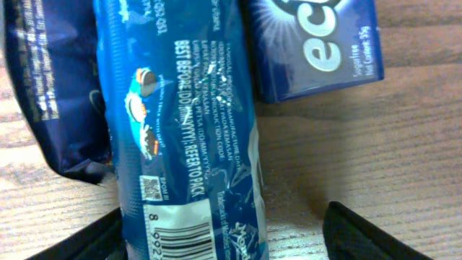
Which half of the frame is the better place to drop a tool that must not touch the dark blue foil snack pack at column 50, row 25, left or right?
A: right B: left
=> A
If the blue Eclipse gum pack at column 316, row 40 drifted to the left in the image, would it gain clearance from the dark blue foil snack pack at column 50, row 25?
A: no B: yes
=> A
